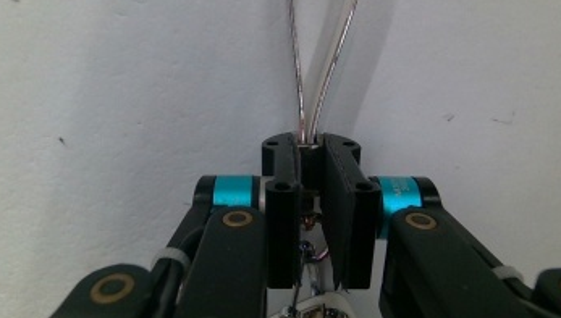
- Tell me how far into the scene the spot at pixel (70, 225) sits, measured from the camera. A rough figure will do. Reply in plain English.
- 0.12 m from the camera.
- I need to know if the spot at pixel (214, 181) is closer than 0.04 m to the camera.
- no
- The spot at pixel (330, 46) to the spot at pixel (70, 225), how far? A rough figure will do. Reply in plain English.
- About 0.11 m.
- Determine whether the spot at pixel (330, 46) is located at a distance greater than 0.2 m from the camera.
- no
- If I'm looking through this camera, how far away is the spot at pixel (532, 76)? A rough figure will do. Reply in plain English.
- 0.12 m.
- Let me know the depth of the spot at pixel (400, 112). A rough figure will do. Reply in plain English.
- The camera is 0.12 m from the spot at pixel (400, 112).
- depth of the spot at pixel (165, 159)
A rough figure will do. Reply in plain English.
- Its depth is about 0.12 m.
